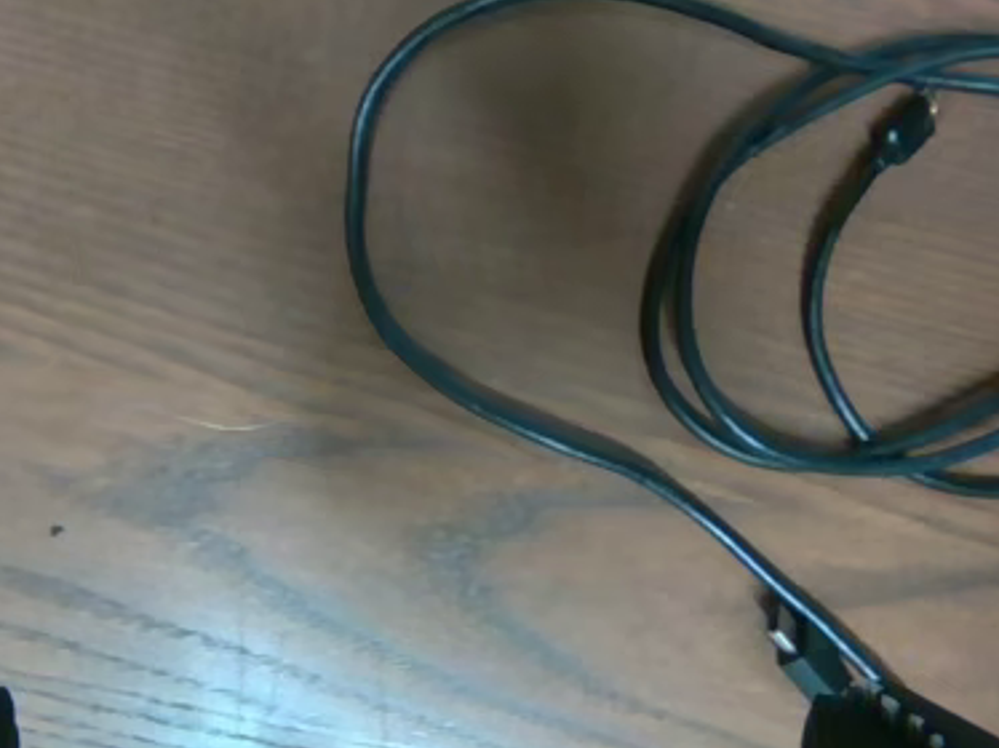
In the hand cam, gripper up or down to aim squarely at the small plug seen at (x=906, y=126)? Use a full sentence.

Seen from the hand camera, aiming at the small plug seen at (x=906, y=126) calls for a shift up.

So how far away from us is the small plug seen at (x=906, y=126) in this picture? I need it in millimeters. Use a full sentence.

Seen from the camera, the small plug seen at (x=906, y=126) lies at a depth of 293 millimeters.

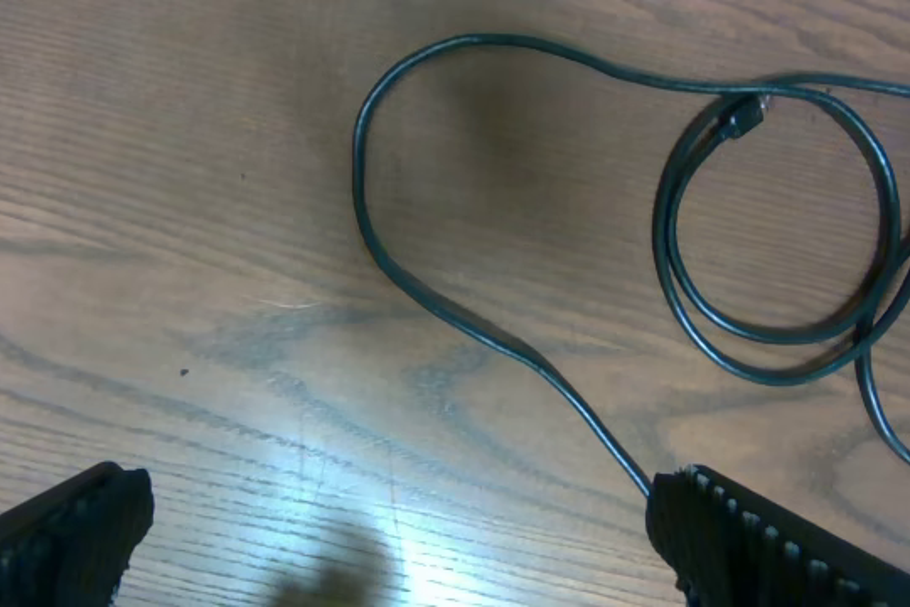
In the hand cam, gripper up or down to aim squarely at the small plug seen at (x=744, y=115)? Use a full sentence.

Seen from the hand camera, aiming at the small plug seen at (x=744, y=115) calls for a shift up.

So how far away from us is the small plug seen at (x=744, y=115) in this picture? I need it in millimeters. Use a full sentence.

Seen from the camera, the small plug seen at (x=744, y=115) lies at a depth of 291 millimeters.

